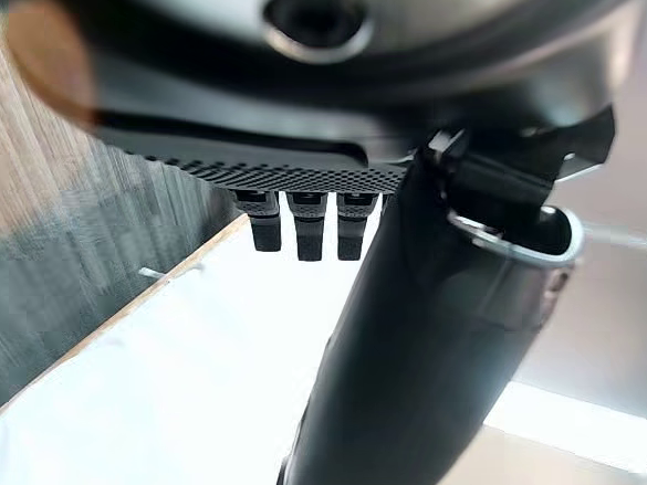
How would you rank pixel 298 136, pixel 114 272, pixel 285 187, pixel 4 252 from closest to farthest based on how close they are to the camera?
pixel 298 136 → pixel 285 187 → pixel 4 252 → pixel 114 272

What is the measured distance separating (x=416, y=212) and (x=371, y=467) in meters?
0.059

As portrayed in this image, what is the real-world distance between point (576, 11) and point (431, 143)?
0.027 meters

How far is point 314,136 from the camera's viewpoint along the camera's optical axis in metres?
0.064

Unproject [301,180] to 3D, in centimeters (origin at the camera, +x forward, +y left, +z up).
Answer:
(9.6, 0.6, 1.7)

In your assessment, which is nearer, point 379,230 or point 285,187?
point 379,230

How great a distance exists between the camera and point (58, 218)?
0.701 m

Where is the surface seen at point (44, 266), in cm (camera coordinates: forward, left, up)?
(70.2, 54.8, -4.9)

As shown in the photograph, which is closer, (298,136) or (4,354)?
(298,136)

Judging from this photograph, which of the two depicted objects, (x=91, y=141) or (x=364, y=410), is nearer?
(x=364, y=410)

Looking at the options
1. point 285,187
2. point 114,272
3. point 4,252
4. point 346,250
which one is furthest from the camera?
point 114,272

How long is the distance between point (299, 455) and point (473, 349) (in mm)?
56

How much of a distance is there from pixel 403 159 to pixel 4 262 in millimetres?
813

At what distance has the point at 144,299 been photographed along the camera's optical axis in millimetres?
603

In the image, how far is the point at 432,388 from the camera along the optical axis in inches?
2.51

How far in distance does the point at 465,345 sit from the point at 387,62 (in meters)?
0.048

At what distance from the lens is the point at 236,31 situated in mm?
46

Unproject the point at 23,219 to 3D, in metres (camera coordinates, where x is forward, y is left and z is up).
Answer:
(0.647, 0.540, 0.041)

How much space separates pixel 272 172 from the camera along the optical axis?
86mm

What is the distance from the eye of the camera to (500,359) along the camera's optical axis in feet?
0.198

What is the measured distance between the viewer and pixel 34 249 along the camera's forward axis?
679 mm

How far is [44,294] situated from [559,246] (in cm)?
89.6

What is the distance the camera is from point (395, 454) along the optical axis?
0.236ft
